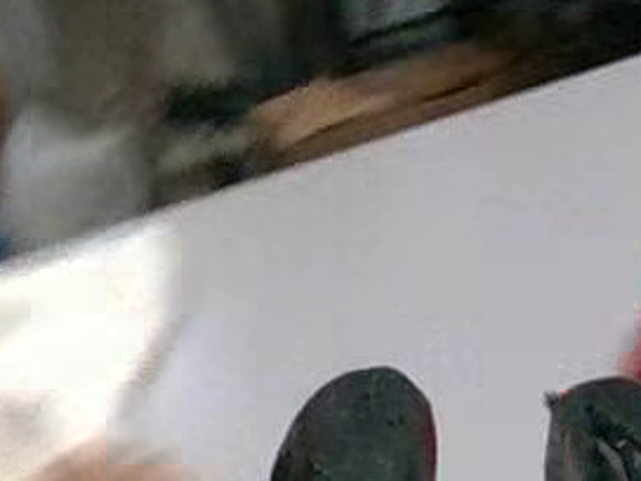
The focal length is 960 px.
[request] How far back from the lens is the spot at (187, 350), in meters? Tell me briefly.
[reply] In camera coordinates, the spot at (187, 350) has a depth of 0.478 meters.
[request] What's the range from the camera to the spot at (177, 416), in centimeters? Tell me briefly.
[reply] From where the picture was taken, the spot at (177, 416) is about 42.0 centimeters away.
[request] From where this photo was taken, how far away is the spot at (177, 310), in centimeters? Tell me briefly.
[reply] In this image, the depth of the spot at (177, 310) is roughly 52.8 centimeters.
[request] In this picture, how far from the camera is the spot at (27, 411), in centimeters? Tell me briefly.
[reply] The distance between the lens and the spot at (27, 411) is 38.7 centimeters.
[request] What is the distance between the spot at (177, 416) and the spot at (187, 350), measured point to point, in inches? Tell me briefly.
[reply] As the crow flies, the spot at (177, 416) to the spot at (187, 350) is 2.4 inches.
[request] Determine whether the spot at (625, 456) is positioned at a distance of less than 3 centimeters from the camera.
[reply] no
